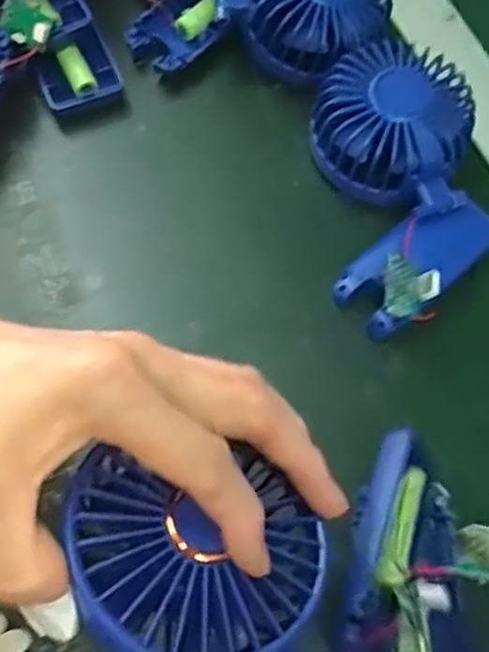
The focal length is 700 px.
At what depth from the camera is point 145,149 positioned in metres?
0.409

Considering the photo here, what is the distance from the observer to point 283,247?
0.394m

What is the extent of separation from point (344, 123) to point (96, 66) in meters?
0.157

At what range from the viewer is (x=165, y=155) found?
0.407 metres

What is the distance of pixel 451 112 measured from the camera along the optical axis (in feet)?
1.253

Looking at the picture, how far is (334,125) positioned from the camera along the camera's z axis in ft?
1.239

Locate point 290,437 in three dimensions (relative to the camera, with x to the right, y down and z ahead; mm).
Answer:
(16, 38, 238)

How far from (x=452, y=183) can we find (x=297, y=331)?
0.381 feet

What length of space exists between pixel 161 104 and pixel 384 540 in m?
0.285

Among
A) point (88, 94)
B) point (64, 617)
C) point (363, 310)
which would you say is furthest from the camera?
point (88, 94)

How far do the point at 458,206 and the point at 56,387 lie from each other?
0.258m

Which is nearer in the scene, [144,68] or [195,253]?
[195,253]

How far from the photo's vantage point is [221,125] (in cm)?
41.6

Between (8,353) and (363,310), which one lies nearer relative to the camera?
(8,353)

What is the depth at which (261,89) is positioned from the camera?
16.84 inches

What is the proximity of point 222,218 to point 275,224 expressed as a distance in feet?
0.101

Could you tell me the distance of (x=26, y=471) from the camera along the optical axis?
8.05 inches

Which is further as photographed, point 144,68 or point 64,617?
point 144,68

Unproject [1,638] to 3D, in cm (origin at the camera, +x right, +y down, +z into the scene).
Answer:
(-9.9, 12.7, 28.1)

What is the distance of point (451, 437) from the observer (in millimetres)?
355

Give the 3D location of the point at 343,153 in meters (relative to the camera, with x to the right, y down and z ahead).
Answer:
(0.053, -0.092, 0.376)

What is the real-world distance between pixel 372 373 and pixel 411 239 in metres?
0.076

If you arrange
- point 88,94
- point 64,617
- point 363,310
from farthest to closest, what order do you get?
point 88,94 → point 363,310 → point 64,617
